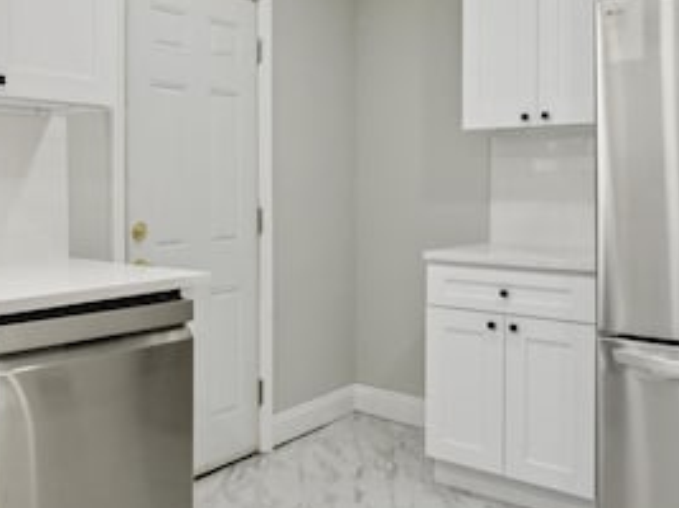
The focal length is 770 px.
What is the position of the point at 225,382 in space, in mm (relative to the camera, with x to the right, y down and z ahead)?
(-535, 573, 3511)

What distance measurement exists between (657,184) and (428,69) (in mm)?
1743

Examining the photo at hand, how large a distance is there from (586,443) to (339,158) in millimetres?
1937

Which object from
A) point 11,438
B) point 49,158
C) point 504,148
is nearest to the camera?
point 11,438

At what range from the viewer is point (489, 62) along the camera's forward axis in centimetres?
358

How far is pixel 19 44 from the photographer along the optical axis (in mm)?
2107

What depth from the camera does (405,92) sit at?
13.9 ft

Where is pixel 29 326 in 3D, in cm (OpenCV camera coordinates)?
(-73, 17, 174)

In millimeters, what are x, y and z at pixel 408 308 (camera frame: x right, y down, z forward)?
(336, 280, 4309)

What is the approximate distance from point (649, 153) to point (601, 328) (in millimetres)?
603

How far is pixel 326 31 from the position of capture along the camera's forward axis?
4.14 metres

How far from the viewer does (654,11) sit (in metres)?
2.62

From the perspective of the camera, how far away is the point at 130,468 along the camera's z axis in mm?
2023

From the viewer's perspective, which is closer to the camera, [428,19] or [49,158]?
[49,158]

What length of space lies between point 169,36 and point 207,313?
4.01ft

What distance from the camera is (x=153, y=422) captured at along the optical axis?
2.08 m

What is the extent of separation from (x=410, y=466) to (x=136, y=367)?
1994 mm

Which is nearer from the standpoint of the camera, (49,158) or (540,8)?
(49,158)

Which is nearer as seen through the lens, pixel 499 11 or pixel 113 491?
pixel 113 491

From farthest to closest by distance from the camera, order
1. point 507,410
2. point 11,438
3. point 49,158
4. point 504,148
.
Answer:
point 504,148 → point 507,410 → point 49,158 → point 11,438

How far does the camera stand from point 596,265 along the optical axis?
2.86 meters

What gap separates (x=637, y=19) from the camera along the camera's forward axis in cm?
266

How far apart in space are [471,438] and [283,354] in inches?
40.3
